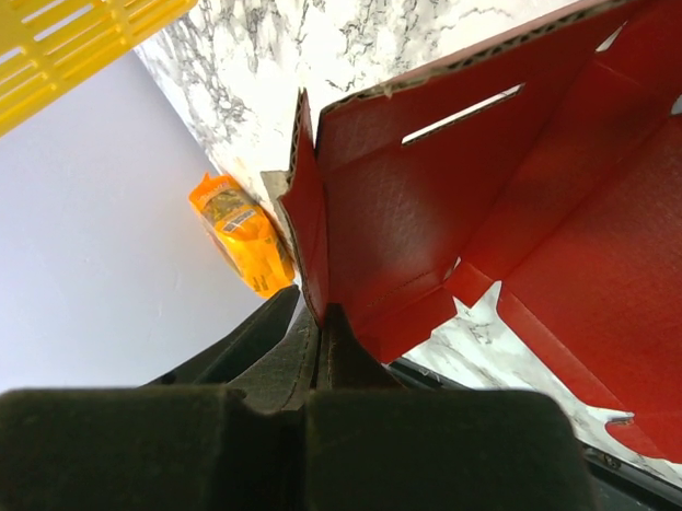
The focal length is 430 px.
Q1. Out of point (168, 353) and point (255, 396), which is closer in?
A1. point (255, 396)

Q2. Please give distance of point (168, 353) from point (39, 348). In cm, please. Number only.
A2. 18.7

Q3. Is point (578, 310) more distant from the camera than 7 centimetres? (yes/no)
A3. Yes

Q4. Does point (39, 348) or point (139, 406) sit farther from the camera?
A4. point (39, 348)

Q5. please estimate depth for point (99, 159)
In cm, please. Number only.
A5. 68.8

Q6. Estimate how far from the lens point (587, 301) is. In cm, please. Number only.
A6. 16.4

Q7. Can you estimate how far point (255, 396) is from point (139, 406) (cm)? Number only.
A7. 4.0

